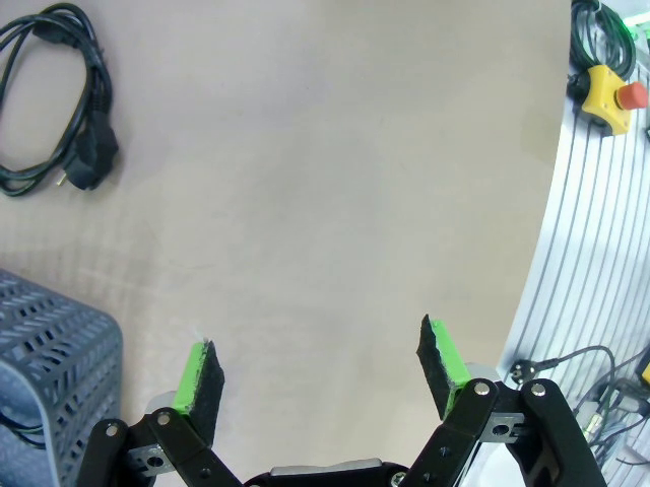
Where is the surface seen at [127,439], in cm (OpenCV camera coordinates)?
(-5.5, 5.3, 8.3)

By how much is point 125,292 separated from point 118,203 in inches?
2.62

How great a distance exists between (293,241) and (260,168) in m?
0.06

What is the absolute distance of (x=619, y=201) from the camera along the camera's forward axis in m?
0.43

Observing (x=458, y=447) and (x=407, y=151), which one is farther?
(x=407, y=151)

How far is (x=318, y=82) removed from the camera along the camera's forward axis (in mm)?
243

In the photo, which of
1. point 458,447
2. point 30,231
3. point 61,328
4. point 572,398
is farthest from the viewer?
point 572,398

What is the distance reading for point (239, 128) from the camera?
0.794 ft

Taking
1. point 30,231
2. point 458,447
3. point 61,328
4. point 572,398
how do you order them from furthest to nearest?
point 572,398 → point 30,231 → point 61,328 → point 458,447

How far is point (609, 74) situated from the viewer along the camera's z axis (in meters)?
0.35

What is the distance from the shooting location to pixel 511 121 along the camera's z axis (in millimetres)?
260

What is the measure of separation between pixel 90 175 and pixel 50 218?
7.4 cm

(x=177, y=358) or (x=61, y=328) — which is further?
(x=177, y=358)

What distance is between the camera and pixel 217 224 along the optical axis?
249 mm

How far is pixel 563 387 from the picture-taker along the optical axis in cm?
46.0

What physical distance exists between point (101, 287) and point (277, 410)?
0.17m

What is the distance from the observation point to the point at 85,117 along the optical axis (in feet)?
0.68

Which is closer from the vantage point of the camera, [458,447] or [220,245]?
[458,447]

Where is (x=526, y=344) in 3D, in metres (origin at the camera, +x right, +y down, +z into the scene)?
(0.273, 0.130, 0.439)

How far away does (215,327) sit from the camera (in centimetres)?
25.7

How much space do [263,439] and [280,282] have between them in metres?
0.14

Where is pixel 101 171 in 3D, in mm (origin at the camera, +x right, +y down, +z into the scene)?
(-149, -51, 211)

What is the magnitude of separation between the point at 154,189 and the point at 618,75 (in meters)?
0.63
